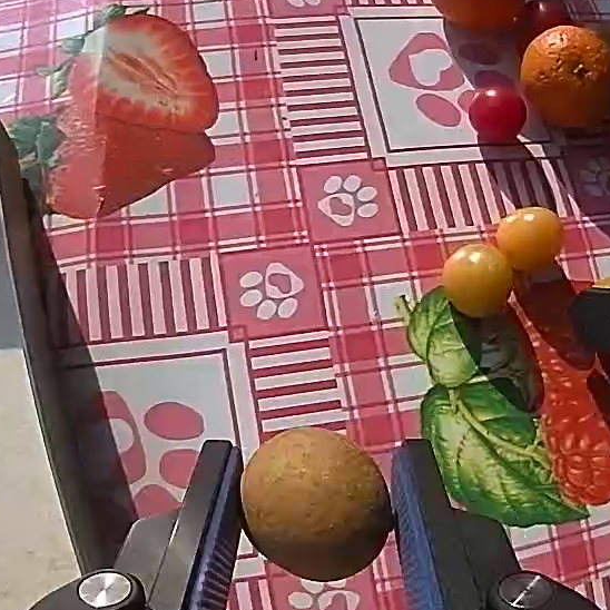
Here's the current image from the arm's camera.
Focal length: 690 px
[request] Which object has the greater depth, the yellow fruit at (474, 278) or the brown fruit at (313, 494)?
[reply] The yellow fruit is further.
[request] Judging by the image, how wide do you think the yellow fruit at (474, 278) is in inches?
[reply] 0.8 in, roughly.
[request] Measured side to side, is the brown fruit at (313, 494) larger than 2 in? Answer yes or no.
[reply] No.
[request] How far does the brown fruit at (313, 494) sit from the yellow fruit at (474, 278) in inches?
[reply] About 4.5 in.
